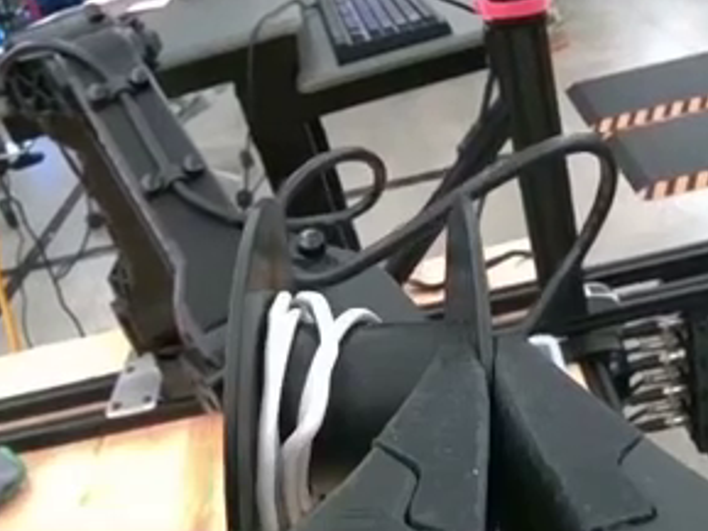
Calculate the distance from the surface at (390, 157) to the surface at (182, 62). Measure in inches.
76.5 inches.

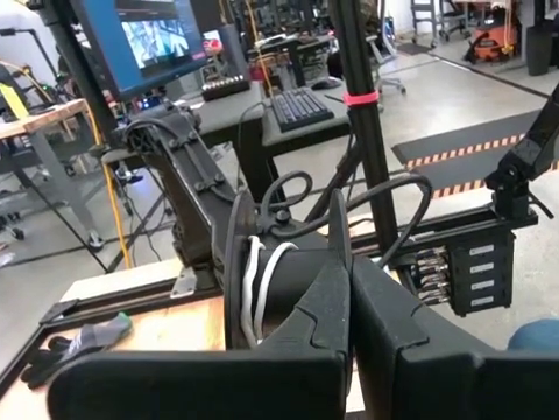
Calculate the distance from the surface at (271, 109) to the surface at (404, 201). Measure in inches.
48.8 inches.

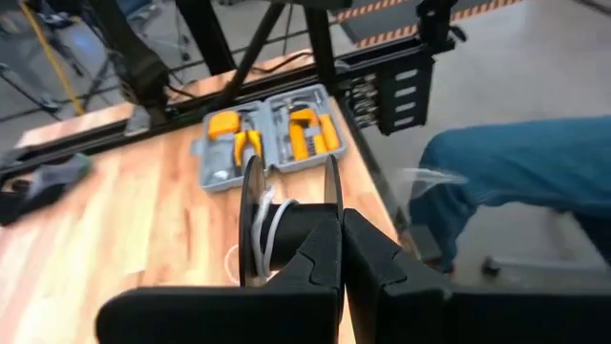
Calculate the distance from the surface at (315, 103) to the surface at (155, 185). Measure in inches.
13.3 inches.

